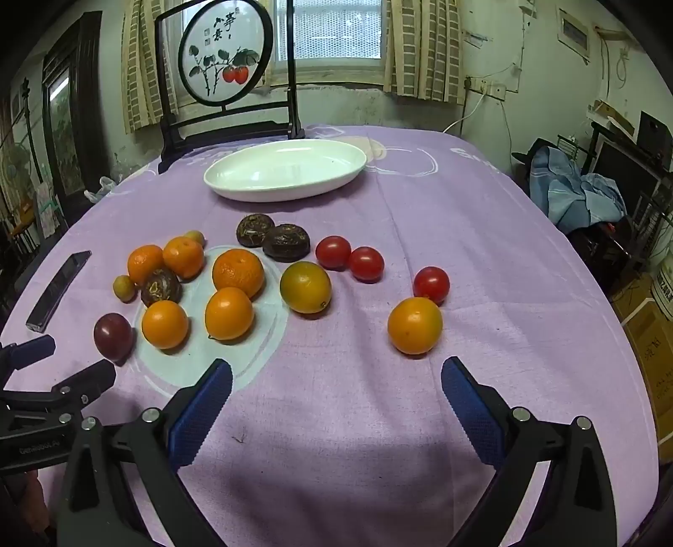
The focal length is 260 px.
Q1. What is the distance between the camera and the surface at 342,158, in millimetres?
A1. approximately 417 millimetres

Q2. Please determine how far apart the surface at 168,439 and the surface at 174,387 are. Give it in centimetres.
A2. approximately 11.7 centimetres

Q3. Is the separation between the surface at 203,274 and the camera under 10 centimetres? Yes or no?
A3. no

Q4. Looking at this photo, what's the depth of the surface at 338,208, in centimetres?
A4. approximately 31.1 centimetres

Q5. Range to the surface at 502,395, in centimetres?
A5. approximately 13.7 centimetres

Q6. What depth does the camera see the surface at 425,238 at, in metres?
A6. approximately 0.264 metres

